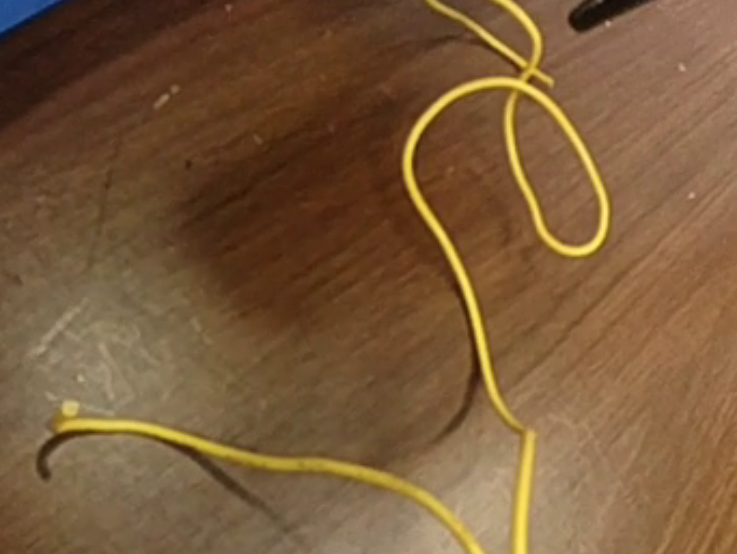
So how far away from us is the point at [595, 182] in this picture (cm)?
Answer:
19.9
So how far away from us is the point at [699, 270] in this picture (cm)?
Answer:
20.9
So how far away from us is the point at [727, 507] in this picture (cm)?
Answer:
18.1
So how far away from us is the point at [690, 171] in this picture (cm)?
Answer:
22.6
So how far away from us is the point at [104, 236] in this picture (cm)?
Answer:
13.0
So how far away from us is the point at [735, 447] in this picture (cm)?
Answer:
19.0
